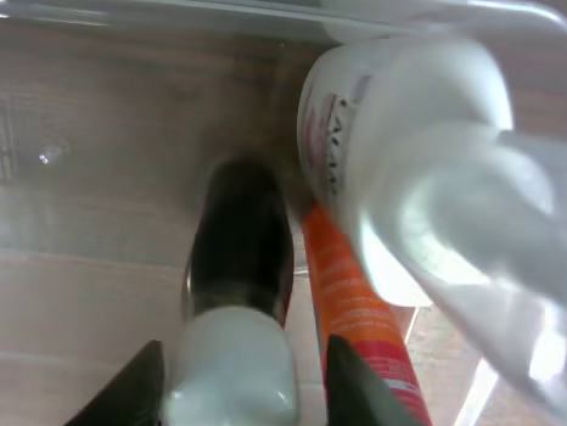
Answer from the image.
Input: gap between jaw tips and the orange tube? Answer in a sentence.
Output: Distance from the claw tips to the orange tube is estimated at 5.6 centimeters.
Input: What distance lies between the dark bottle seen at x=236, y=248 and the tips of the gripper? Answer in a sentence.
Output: The distance from the fingertips to the dark bottle seen at x=236, y=248 is 3.3 centimeters.
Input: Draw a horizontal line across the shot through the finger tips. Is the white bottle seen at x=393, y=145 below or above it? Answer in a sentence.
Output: In the shot, the white bottle seen at x=393, y=145 is above the finger tips.
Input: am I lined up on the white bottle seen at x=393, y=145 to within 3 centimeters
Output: no
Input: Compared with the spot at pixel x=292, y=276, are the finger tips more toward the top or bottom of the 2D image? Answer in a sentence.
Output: The finger tips are closer to the bottom edge than the spot at pixel x=292, y=276.
